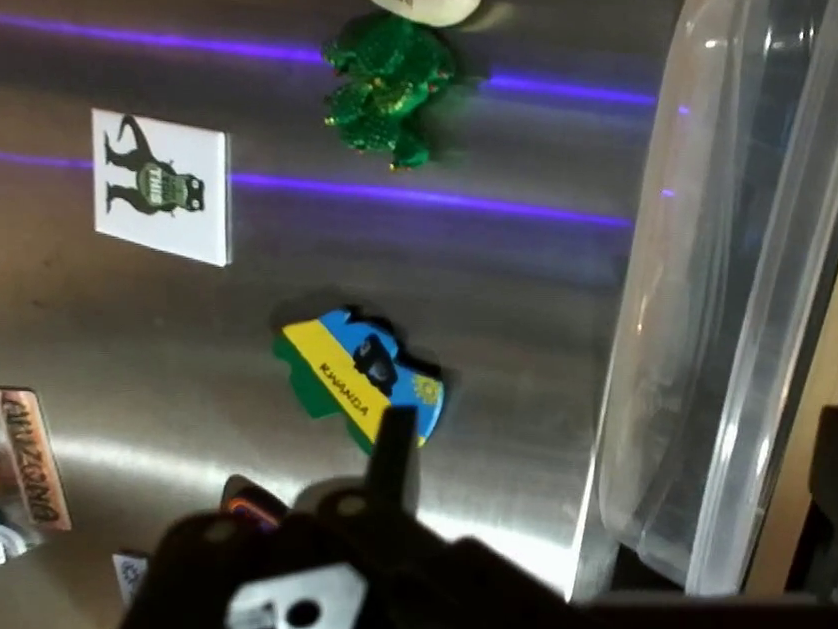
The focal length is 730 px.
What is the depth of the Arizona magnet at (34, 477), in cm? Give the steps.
Actual span ≈ 8.8 cm
Opposite edges: (10, 386), (49, 531)
Span in pixels = √((49 - 10)² + (531 - 386)²) = 150 px
Depth = focal length · actual span / span in pixels = 730 · 8.8 / 150 = 42.8 cm
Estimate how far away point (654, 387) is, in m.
0.235
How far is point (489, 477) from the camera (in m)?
0.269
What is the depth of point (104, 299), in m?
0.335
